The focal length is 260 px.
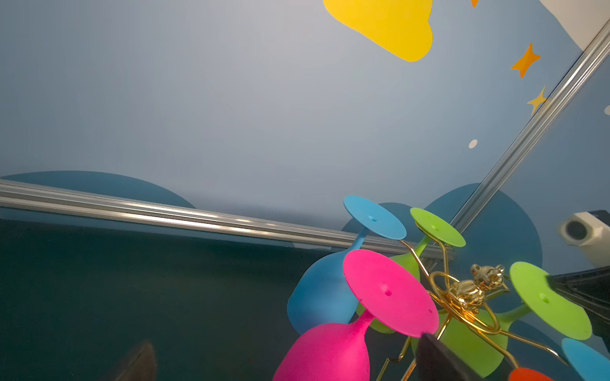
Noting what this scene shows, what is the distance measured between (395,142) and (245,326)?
1.674 feet

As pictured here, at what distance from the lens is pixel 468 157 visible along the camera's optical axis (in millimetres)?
779

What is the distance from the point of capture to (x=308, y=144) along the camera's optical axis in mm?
574

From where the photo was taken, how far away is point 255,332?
0.457 metres

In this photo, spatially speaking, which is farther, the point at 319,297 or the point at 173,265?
the point at 173,265

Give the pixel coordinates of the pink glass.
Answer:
[323, 364]

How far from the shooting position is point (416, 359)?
9.3cm

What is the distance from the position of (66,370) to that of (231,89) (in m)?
0.447

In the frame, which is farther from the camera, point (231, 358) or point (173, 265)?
point (173, 265)

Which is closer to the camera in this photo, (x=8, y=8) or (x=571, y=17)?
(x=8, y=8)

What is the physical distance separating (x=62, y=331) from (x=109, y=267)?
0.115 m

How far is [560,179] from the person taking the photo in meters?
0.735

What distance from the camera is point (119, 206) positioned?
452mm

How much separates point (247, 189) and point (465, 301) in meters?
0.443

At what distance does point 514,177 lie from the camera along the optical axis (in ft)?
2.690

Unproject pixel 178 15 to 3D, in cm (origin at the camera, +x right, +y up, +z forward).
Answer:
(-19.1, 24.4, 38.5)

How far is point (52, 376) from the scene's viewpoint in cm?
28.6

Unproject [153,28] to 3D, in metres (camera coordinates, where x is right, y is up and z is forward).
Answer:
(-0.230, 0.226, 0.381)
